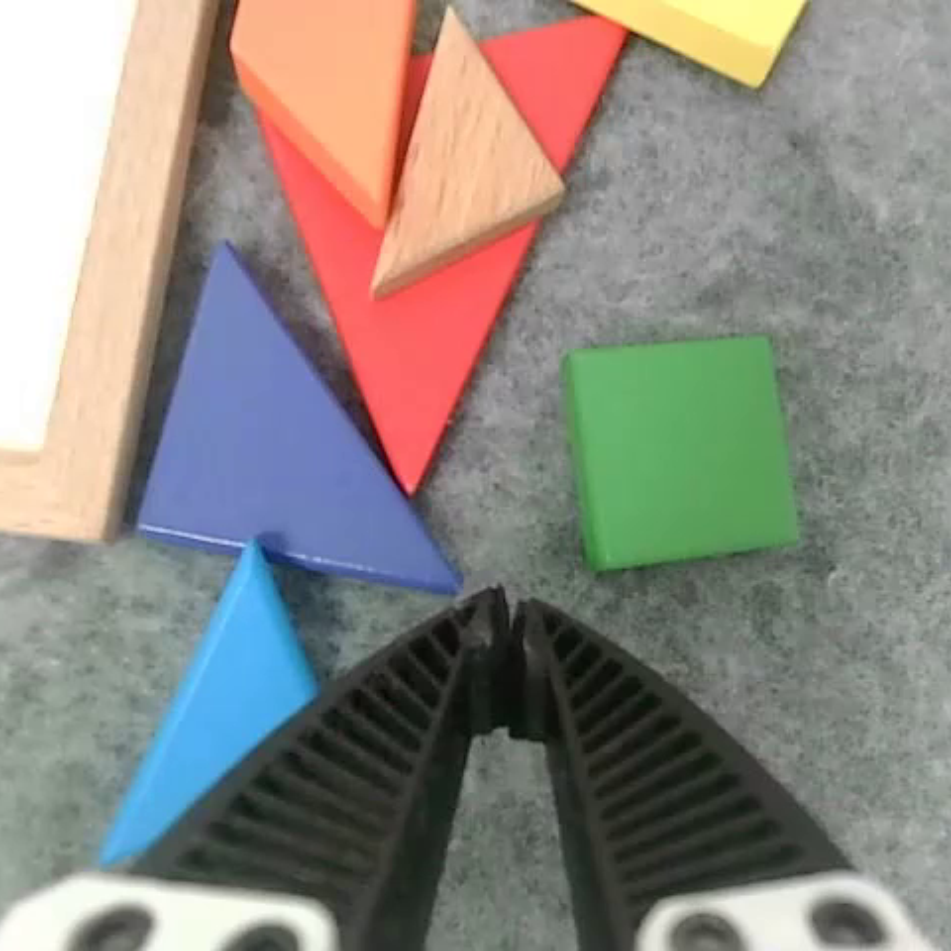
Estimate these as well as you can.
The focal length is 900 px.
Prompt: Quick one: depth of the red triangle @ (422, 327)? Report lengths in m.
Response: 0.140 meters.

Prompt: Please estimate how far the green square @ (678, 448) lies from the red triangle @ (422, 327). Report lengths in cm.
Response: 4.4 centimeters.

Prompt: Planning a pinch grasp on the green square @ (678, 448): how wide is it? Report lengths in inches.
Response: 1.4 inches.

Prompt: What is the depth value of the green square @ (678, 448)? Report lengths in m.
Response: 0.139 meters.

